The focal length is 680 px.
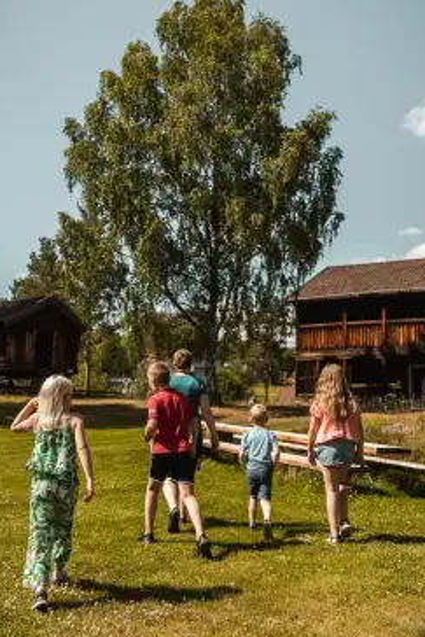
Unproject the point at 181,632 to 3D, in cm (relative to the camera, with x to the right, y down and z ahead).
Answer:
(-26, 258, 553)

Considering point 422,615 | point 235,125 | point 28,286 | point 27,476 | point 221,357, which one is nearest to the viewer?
point 422,615

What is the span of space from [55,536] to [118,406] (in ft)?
89.5

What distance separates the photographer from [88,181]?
3238 cm

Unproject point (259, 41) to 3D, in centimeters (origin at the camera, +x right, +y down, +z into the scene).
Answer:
(226, -1322, 3303)

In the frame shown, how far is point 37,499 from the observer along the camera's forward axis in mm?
6591

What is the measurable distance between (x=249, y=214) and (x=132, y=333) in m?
8.02

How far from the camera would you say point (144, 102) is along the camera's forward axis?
108 ft

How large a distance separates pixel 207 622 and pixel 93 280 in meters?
27.0

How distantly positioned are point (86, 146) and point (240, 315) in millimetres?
10830

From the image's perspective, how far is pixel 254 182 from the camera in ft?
105

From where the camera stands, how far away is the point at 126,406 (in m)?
33.6

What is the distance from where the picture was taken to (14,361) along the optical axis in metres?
41.1

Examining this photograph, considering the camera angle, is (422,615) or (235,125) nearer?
(422,615)

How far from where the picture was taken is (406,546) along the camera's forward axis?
8261 mm

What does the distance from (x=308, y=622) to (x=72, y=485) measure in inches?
103

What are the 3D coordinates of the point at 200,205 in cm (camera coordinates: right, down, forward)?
(-55, -505, 3084)

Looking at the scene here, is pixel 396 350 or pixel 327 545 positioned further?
pixel 396 350

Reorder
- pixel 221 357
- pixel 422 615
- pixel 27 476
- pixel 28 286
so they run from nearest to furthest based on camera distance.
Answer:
1. pixel 422 615
2. pixel 27 476
3. pixel 221 357
4. pixel 28 286

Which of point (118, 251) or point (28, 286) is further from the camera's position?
point (28, 286)

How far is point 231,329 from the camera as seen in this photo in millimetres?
34396

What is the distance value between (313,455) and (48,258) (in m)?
63.2

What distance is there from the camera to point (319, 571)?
724 centimetres
